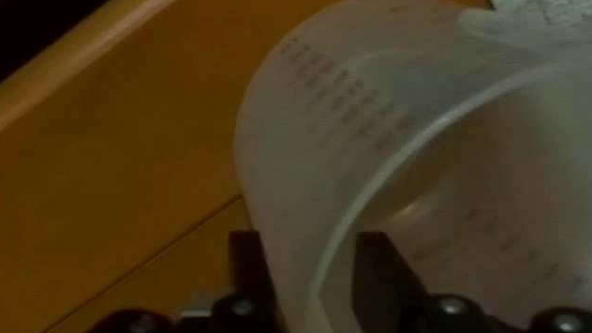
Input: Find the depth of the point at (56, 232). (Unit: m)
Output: 0.266
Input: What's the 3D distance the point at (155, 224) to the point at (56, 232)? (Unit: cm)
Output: 4.0
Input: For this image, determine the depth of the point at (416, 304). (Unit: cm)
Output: 13.8
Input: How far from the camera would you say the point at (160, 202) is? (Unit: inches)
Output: 10.9
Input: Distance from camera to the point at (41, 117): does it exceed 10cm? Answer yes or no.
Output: Yes.
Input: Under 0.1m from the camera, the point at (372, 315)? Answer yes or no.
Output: No.
